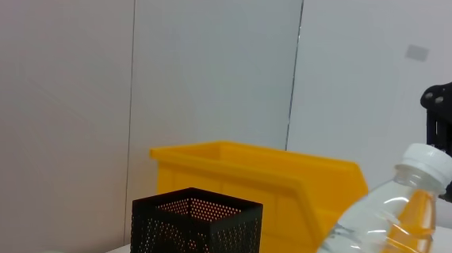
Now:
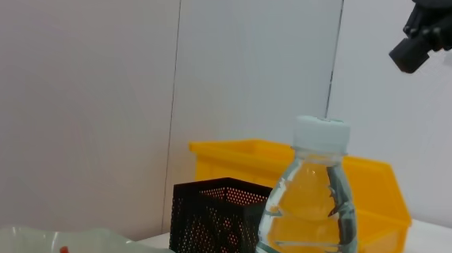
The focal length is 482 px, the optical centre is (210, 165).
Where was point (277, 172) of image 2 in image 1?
[246, 178]
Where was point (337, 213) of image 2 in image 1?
moved
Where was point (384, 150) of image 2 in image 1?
[348, 147]
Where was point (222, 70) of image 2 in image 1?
[182, 70]
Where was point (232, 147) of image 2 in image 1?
[195, 151]
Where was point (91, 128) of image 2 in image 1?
[40, 137]
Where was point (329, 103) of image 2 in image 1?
[292, 100]
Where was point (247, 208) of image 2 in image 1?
[214, 223]
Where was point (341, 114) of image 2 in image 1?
[305, 111]
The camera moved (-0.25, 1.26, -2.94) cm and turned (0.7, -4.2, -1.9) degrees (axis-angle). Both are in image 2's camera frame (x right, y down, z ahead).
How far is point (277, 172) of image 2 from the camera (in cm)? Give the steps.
In image 1: (246, 178)
Lens distortion: small
Corrected for the turn = (246, 178) rotated by (-0.7, 4.2, 1.9) degrees = (281, 186)
Parallax in y = 186 - 172 = 14 px
Pixels from centre = 186 - 165 = 21 px
Depth = (focal length * move down - pixels from centre * move ahead) / parallax = (482 * 1.26 - 21 * (-2.94)) / 14 = (607.32 - (-61.74)) / 14 = 669.06 / 14 = 47.8 cm
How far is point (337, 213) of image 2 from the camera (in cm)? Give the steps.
In image 1: it moved, so can't triangulate
Depth by eye ≈ 23.9 cm
